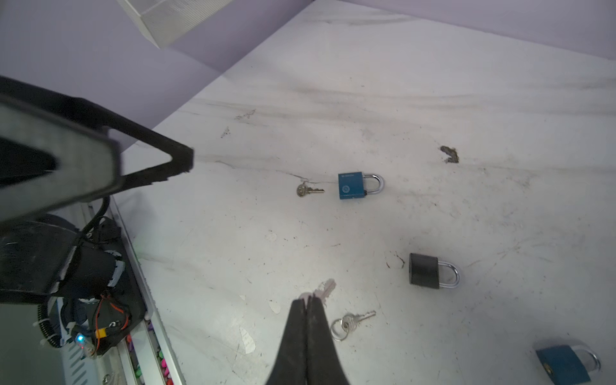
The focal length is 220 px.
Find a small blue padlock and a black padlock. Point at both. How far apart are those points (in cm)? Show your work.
Small blue padlock: at (351, 189), depth: about 30.4 cm
Black padlock: at (424, 265), depth: about 24.3 cm
Offset across the image: about 10.5 cm
Depth offset = 30.4 - 24.3 = 6.1 cm
Distance = sqrt(offset across the image^2 + depth offset^2) = sqrt(10.5^2 + 6.1^2) = 12.1 cm
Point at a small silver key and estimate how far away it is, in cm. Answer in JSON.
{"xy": [304, 190], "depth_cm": 33.5}
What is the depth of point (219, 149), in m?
0.421
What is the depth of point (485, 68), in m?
0.370
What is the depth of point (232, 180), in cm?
37.6
